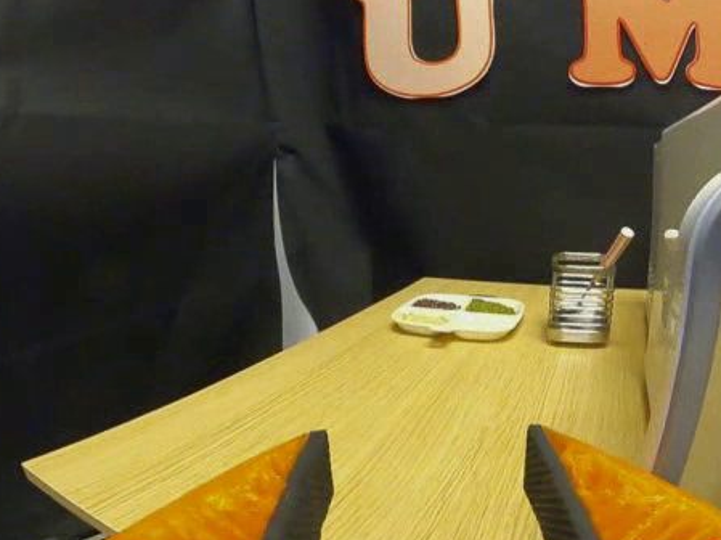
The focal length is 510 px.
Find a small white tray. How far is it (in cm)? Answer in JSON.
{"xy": [437, 322], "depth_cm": 63.6}
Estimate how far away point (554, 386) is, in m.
0.458
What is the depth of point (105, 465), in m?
0.271
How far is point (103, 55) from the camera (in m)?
0.678
